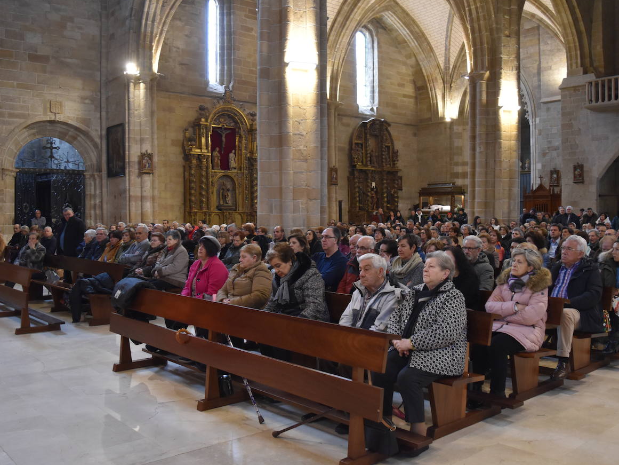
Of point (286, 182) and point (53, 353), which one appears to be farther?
point (286, 182)

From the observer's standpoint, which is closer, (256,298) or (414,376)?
(414,376)

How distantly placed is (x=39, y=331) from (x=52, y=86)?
12.2 m

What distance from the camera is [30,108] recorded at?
1693cm

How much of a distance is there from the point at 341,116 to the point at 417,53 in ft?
15.4

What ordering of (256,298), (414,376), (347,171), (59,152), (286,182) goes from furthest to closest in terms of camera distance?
(347,171), (59,152), (286,182), (256,298), (414,376)

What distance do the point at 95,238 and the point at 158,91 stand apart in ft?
31.9

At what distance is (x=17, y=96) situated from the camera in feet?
54.9

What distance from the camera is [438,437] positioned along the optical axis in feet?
12.2

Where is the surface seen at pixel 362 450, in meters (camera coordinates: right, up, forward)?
(0.31, -1.26, 3.36)

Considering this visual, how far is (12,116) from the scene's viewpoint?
1666cm

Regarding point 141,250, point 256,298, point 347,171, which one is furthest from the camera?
point 347,171

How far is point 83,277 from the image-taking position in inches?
347

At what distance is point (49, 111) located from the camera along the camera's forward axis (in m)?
17.2

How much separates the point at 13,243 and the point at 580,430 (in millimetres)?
12387

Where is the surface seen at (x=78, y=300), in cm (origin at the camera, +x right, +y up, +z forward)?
(-313, -92, 793)

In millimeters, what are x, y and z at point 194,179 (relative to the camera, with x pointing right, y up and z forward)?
(-3767, 1748, 19055)

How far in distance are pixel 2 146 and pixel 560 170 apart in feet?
61.3

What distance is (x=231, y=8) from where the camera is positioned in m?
19.9

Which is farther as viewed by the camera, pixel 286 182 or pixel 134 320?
pixel 286 182

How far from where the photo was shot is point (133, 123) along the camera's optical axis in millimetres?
17330

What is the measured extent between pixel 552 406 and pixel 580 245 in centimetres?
155

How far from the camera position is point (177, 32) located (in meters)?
19.0
